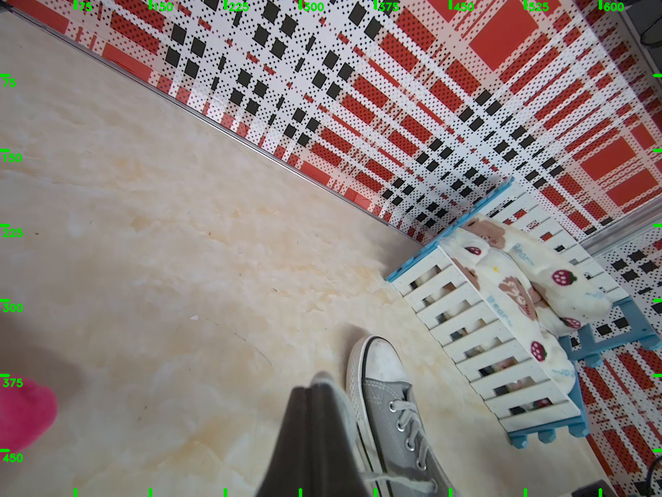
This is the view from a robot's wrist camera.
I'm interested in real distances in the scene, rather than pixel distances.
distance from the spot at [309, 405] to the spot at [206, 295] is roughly 22.3 centimetres
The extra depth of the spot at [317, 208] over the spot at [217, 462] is 28.7 centimetres.
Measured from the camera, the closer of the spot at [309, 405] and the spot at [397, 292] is the spot at [309, 405].
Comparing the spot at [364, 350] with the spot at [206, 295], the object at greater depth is the spot at [364, 350].
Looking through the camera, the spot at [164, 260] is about 26.6 centimetres away.
